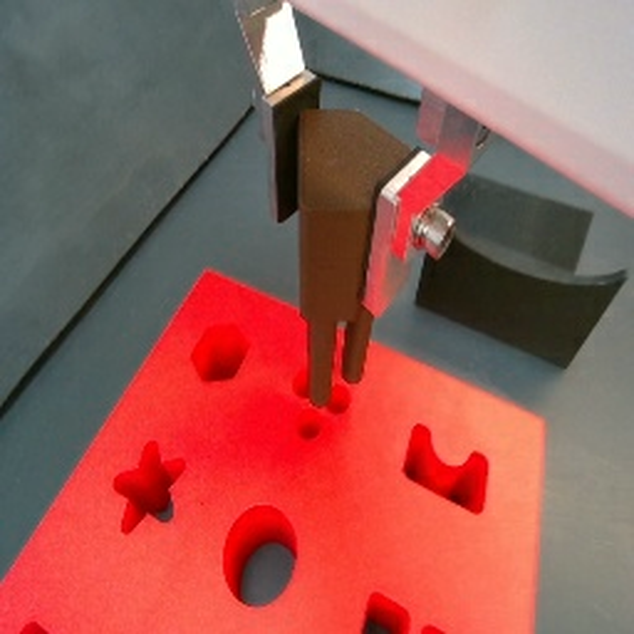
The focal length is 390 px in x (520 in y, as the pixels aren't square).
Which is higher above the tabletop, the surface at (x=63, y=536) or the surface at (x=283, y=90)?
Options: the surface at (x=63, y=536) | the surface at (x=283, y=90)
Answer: the surface at (x=283, y=90)
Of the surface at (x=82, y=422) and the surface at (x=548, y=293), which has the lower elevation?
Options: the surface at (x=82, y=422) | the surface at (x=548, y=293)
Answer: the surface at (x=82, y=422)
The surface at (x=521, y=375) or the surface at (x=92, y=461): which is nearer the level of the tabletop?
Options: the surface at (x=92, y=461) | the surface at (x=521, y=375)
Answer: the surface at (x=521, y=375)
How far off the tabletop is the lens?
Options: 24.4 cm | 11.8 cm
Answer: 24.4 cm
